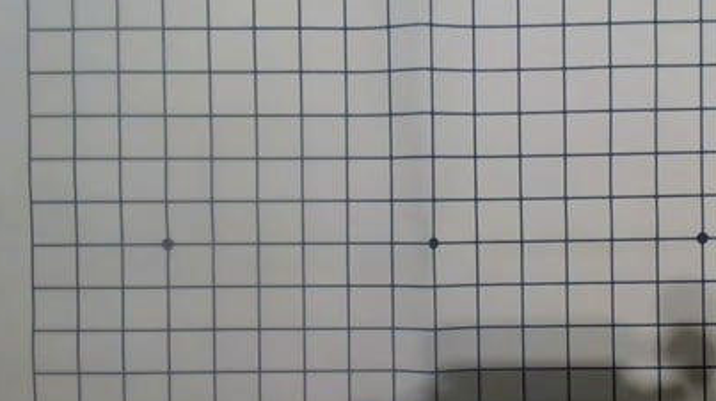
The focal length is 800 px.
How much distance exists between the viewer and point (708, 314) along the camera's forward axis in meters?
0.408

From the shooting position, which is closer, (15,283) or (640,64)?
(640,64)

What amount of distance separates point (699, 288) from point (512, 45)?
6.35 inches

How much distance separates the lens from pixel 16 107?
444 millimetres

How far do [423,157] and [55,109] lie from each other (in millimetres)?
194

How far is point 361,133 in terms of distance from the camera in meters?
0.426

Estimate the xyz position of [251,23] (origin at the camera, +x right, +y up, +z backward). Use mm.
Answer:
(-55, 92, -433)

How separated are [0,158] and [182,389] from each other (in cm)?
15.4

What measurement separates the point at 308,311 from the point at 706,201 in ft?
0.713

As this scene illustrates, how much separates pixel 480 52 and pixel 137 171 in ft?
0.626

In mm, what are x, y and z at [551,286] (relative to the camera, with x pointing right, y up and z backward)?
(102, -45, -416)

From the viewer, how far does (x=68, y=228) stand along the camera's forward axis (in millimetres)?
440

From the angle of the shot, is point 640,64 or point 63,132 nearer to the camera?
point 640,64

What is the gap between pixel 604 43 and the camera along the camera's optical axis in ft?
1.362

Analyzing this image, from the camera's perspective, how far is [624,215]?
41.3cm

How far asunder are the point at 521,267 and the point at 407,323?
0.067 meters

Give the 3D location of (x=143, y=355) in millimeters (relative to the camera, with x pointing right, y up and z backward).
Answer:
(-113, -83, -435)

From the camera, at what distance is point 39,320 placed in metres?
0.441

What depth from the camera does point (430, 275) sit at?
16.60 inches

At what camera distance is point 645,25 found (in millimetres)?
413
